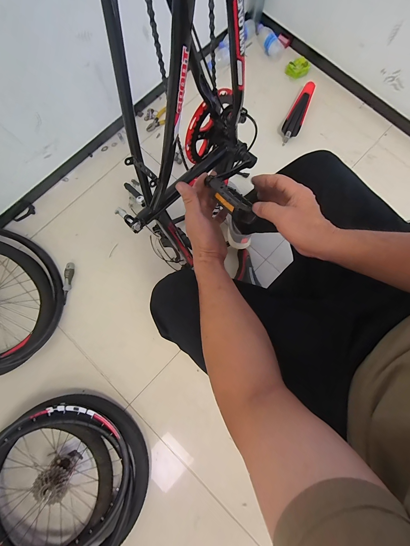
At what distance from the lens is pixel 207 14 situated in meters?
0.354

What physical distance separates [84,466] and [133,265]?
0.757m

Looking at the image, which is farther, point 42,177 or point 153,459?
point 42,177

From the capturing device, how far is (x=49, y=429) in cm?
80.4

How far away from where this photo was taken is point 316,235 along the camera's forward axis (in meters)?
0.313

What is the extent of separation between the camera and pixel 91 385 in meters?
0.864

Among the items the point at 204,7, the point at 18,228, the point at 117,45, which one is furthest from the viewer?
the point at 18,228

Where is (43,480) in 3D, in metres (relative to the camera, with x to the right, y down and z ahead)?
(-0.510, 0.655, 0.714)

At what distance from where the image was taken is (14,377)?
2.813ft

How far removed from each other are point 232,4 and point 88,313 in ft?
3.157

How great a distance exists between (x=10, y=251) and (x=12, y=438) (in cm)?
64.5

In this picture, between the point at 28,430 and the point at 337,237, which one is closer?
the point at 337,237

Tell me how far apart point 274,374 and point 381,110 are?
1434 millimetres

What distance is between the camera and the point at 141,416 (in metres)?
0.873

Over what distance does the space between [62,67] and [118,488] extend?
145.4 centimetres

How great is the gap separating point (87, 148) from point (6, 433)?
1113 mm

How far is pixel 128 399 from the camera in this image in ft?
2.891

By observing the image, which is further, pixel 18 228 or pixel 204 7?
pixel 18 228

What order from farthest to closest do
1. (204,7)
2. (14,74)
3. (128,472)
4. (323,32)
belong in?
(323,32) > (128,472) > (14,74) > (204,7)

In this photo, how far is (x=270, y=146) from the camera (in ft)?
3.582

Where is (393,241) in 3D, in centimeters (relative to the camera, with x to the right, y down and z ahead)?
(24.3, -4.0, 29.1)

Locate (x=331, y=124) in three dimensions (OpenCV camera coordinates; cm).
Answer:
(61.6, -72.3, 109.9)

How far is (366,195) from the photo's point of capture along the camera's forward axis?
429 millimetres
